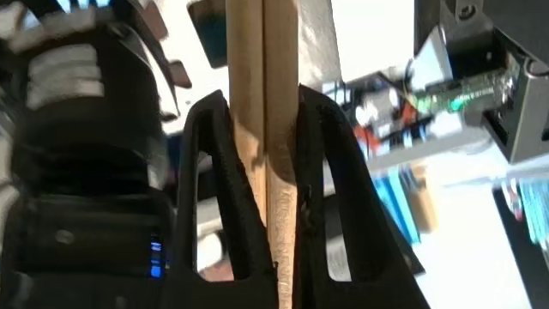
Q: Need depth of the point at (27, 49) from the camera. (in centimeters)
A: 28.7
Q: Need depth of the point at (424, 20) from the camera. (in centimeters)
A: 36.0
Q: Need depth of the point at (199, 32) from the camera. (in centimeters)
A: 32.6
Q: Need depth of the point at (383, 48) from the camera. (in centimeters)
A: 36.4
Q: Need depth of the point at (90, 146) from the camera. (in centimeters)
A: 25.7
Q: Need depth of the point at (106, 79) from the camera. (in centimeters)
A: 27.8
